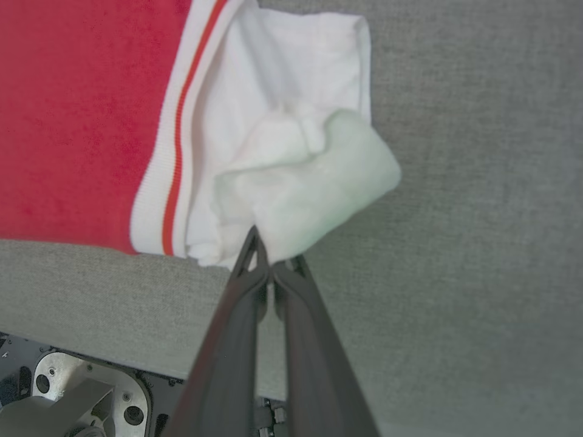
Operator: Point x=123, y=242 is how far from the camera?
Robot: 131 mm
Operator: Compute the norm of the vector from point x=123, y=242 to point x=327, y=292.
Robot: 95 mm
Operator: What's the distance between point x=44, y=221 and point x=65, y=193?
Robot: 20 mm
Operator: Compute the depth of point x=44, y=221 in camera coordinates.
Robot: 133 mm
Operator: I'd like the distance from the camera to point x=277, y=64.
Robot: 108 mm
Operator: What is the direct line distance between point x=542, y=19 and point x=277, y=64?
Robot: 100 mm
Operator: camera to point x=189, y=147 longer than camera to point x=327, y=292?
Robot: No
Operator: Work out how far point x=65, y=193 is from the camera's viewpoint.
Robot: 130 mm
